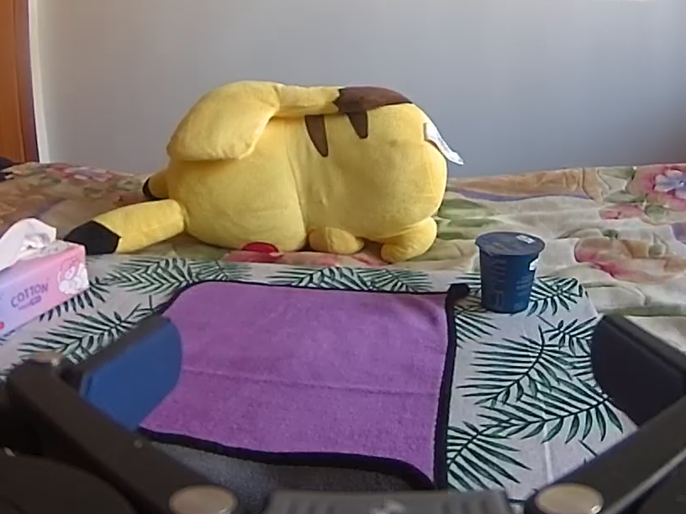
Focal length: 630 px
Q1. If the aim is to nudge the dark blue cup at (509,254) so it ends up further from the yellow plush toy, should the gripper contact the dark blue cup on its right or left side from the camera's perspective?
1. left
2. right
A1. 1

Q2. In a copy of this image mirrored top-to-bottom, is the yellow plush toy to the right or left of the dark blue cup?
1. left
2. right
A2. 1

Q3. Printing this photo line by line beginning at the top, would the dark blue cup start printing later than the yellow plush toy?
1. no
2. yes
A3. 2

